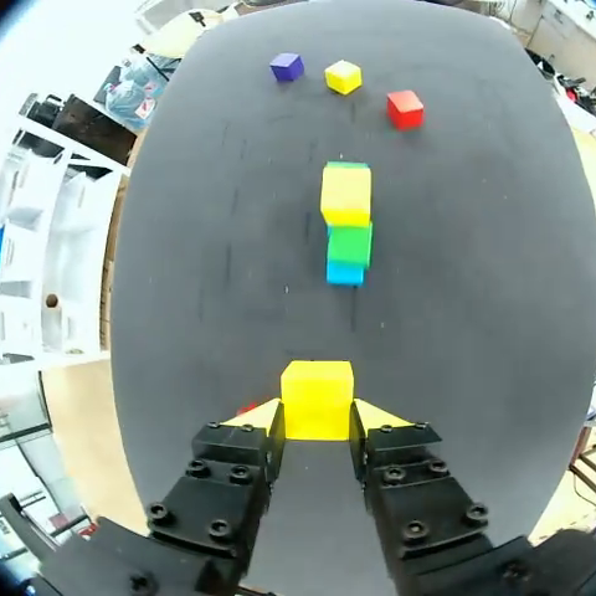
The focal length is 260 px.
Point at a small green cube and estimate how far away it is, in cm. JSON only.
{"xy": [349, 242], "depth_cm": 17.9}
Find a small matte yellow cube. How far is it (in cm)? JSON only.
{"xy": [347, 185], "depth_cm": 15.1}
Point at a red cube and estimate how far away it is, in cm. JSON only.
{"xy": [405, 106], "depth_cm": 19.8}
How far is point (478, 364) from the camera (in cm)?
21.2
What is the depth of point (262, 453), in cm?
7.3
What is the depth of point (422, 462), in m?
0.07
